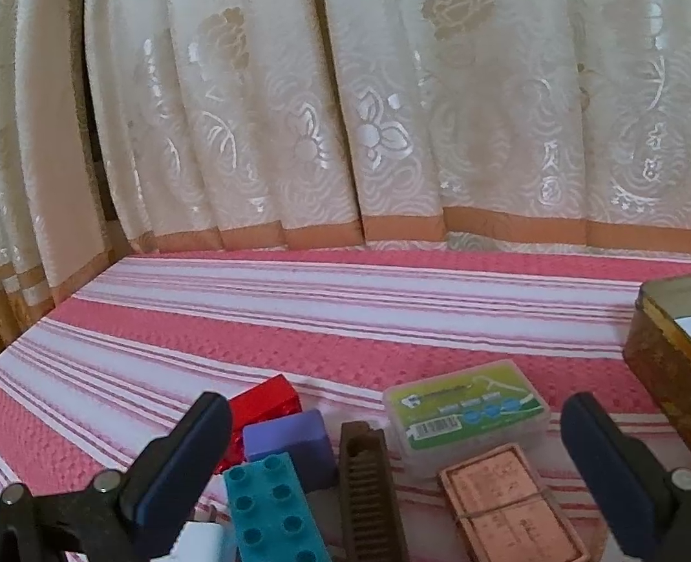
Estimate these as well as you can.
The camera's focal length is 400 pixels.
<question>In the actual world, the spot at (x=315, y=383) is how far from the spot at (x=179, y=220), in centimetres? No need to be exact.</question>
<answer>About 36 centimetres</answer>
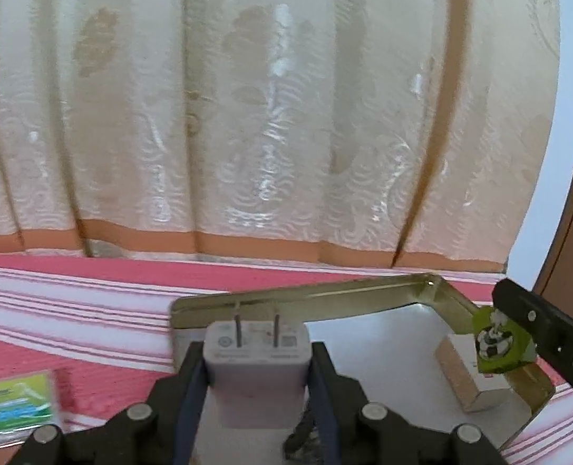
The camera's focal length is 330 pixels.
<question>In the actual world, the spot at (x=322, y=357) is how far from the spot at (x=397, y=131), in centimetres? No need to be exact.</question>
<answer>About 32 centimetres</answer>
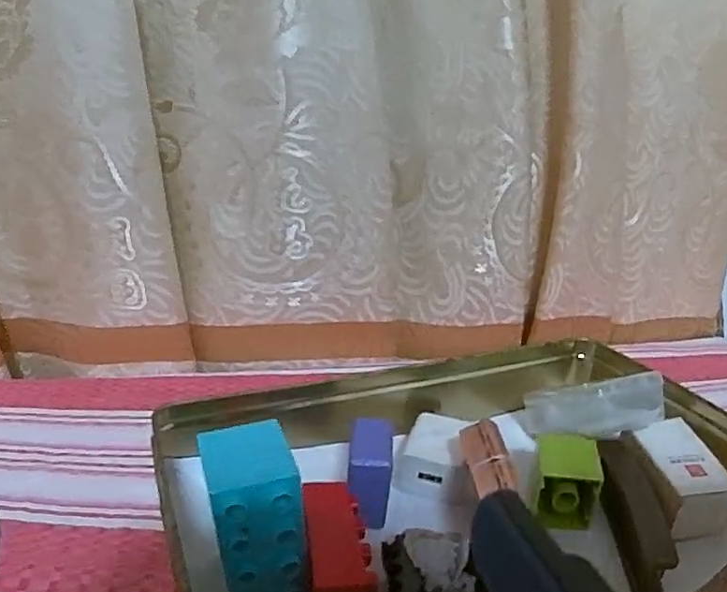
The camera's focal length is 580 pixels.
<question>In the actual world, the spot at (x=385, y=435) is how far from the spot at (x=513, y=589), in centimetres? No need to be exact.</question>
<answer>About 17 centimetres</answer>
